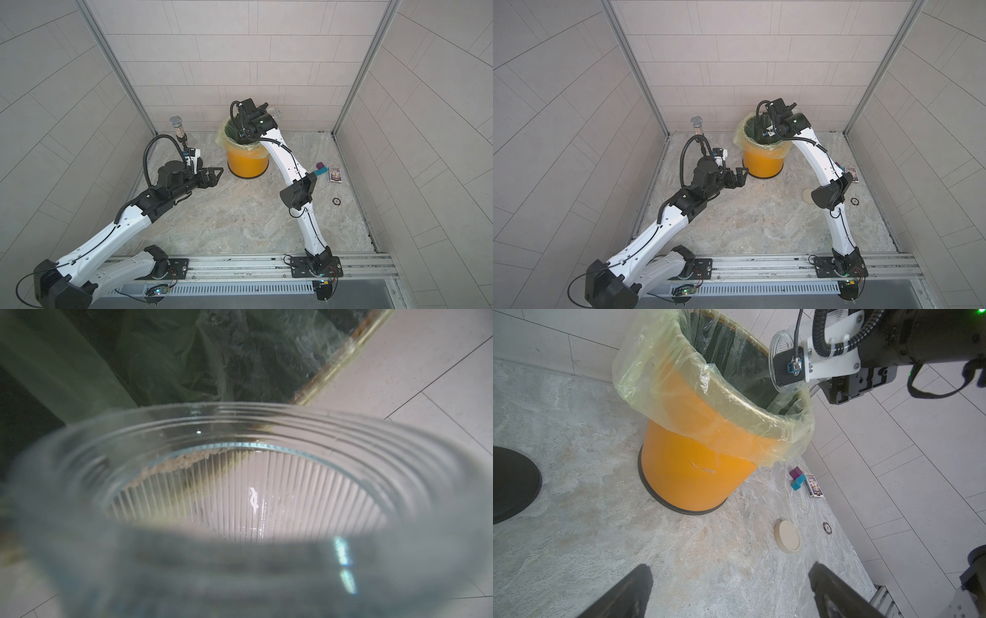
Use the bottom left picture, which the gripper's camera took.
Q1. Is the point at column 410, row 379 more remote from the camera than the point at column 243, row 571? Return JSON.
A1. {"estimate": true}

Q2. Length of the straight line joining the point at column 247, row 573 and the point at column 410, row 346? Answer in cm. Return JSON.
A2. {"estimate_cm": 30.6}

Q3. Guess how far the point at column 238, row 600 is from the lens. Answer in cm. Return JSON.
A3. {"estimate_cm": 11.8}

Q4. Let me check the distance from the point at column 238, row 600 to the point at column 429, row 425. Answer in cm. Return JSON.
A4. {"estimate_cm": 32.1}

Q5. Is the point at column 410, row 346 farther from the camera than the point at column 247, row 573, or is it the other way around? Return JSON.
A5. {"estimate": "point at column 410, row 346"}

